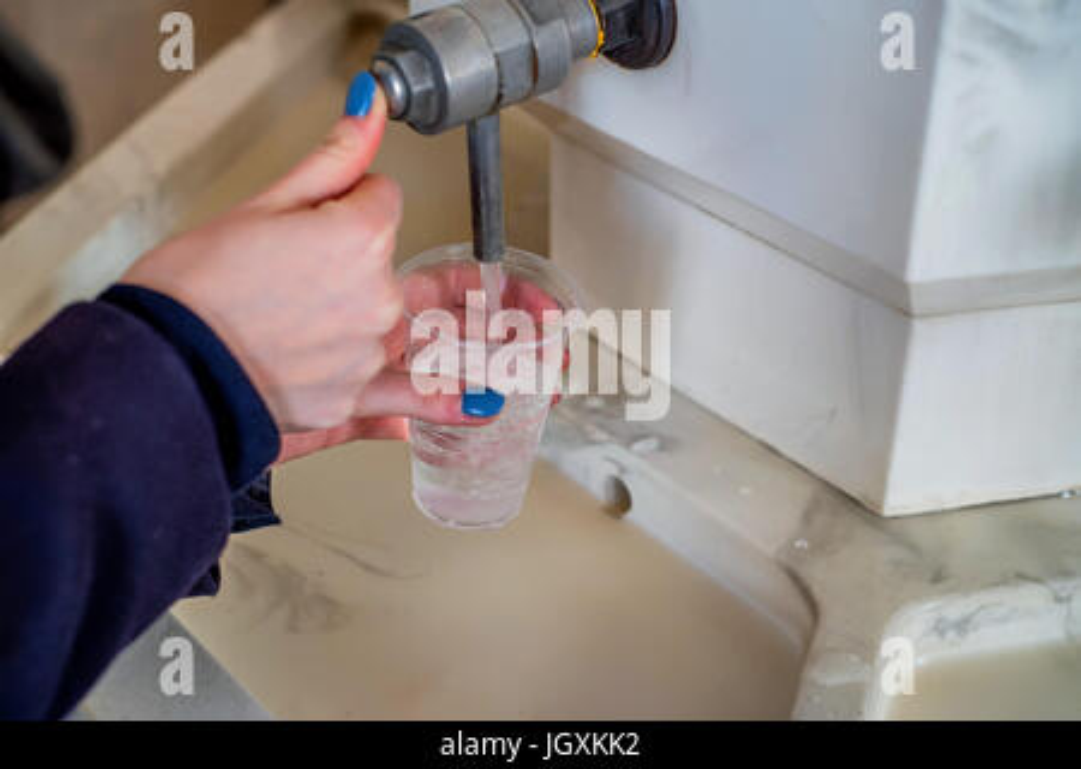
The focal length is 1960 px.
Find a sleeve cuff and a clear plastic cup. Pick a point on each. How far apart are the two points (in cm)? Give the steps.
Sleeve cuff: at (212, 383), depth ≈ 55.9 cm
Clear plastic cup: at (515, 436), depth ≈ 68.1 cm
Offset in the image plane ≈ 8.7 cm
Depth offset = 68.1 - 55.9 = 12.2 cm
Total distance = √(offset in the image plane² + depth offset²) = √(8.7² + 12.2²) = 15.0 cm
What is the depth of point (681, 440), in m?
0.723
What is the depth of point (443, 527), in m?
0.715
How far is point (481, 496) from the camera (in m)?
0.705
